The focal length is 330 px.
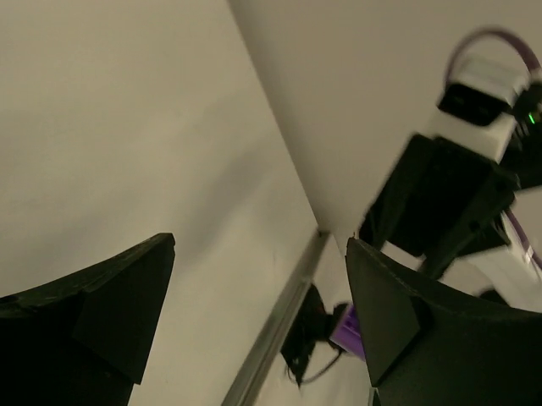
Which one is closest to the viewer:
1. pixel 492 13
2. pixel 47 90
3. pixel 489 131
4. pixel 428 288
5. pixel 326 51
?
pixel 428 288

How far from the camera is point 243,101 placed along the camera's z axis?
68.0 centimetres

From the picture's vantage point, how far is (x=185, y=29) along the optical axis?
564 mm

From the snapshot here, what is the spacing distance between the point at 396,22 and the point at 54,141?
600 millimetres

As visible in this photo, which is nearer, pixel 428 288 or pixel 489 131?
pixel 428 288

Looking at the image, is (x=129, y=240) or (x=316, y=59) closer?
(x=129, y=240)

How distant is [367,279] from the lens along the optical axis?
11.4cm

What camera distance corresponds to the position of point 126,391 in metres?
0.103

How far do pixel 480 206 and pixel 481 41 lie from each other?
1.614 feet

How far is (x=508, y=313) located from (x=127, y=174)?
436 millimetres

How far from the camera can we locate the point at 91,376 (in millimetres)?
82

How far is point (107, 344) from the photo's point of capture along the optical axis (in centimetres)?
9.0

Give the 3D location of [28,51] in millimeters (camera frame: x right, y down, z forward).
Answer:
(-258, -165, 349)

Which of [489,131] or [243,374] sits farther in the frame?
[243,374]

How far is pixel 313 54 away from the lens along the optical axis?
2.322ft

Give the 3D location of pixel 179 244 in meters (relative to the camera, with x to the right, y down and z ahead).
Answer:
(-0.133, 0.056, 0.481)

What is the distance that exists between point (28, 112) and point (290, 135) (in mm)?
576

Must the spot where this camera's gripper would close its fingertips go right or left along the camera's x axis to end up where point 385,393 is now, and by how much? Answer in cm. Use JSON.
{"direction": "right", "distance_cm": 4.0}

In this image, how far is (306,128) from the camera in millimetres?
803

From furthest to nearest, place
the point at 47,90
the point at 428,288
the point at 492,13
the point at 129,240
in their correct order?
the point at 492,13
the point at 129,240
the point at 47,90
the point at 428,288

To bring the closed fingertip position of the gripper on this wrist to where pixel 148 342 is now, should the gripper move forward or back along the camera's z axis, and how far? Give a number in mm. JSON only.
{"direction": "back", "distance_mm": 29}

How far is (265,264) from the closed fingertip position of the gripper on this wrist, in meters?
0.518

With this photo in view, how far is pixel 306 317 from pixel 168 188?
1.403 ft

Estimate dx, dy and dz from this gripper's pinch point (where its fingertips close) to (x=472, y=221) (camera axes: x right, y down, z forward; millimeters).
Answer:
(153, -6, 92)

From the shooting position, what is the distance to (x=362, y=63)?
2.218 feet

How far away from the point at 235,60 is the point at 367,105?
11.52 inches

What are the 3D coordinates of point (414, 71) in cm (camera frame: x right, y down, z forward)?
(27.9, -26.2, 64.2)
